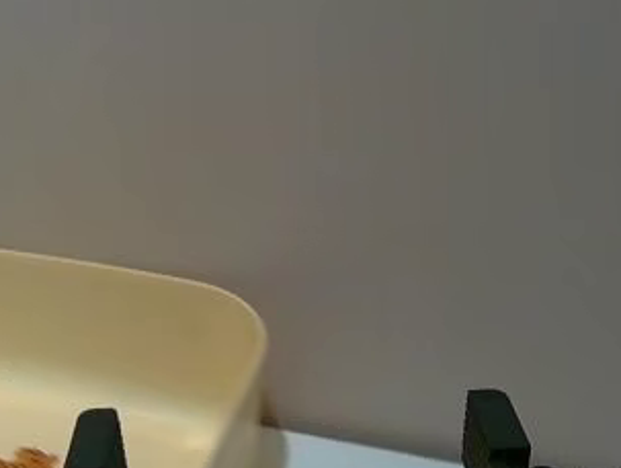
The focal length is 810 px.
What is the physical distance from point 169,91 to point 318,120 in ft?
0.219

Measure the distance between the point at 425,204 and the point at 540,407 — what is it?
117mm

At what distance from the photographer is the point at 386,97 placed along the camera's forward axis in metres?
0.329

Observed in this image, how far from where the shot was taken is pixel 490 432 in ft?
0.548

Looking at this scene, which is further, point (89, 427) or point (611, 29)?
point (611, 29)

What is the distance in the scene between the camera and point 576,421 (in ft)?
1.253

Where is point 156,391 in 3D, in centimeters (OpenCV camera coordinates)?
(-8.0, 8.2, 41.5)

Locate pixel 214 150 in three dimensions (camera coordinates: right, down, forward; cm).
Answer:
(-4.3, -3.7, 36.0)

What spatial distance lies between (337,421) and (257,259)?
0.326 feet

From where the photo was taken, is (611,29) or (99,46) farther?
(99,46)

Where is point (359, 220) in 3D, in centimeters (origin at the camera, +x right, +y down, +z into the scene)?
(2.1, -0.6, 35.9)

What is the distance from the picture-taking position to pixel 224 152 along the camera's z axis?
358 mm

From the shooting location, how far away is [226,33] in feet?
1.087

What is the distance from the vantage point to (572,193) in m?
0.330

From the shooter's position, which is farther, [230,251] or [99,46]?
[230,251]

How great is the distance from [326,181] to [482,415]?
19.4cm

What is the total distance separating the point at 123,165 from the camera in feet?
1.226

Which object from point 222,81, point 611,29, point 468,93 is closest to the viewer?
point 611,29

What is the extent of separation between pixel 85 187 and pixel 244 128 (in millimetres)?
91

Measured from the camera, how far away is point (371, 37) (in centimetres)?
31.9

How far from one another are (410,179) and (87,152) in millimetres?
151

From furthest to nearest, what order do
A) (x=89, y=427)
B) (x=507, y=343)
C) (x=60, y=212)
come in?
(x=60, y=212) > (x=507, y=343) > (x=89, y=427)

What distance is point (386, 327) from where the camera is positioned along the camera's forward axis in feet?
1.256
